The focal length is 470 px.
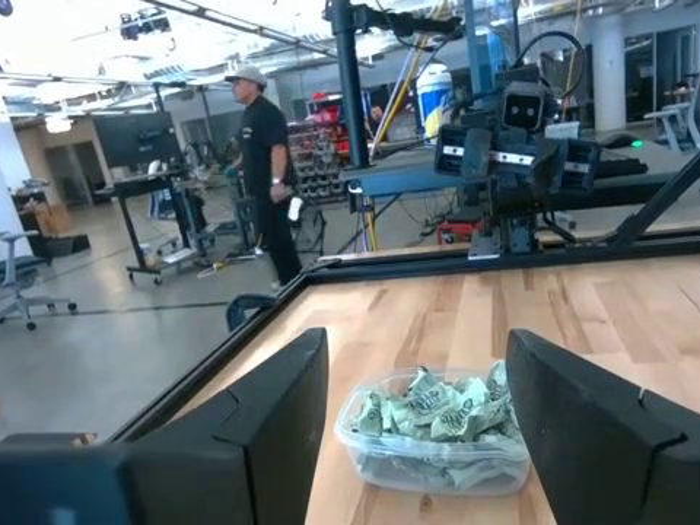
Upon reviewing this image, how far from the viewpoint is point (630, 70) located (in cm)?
295.1

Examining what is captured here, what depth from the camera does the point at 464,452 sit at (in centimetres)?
27.9

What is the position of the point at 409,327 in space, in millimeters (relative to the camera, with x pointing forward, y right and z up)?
(452, 57, -62)

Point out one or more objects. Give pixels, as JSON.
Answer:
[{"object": "person", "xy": [263, 168]}]

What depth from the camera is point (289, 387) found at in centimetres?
7.6

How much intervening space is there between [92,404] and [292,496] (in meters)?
2.325

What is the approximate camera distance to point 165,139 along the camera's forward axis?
3528 mm

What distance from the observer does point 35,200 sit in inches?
162.65

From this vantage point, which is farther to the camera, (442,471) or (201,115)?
(201,115)

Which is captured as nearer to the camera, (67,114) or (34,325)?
(34,325)

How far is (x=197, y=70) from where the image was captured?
3.991 meters

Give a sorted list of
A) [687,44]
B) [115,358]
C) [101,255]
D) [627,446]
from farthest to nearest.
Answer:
[101,255] → [687,44] → [115,358] → [627,446]

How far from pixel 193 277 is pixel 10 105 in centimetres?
236.7

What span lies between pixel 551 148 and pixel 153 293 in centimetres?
311.9

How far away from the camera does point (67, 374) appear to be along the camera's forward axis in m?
2.374

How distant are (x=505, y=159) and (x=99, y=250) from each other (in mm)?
4586

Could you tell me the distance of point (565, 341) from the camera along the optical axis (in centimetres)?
37.5

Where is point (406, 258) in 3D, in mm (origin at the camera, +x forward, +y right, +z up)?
(613, 74, 5)
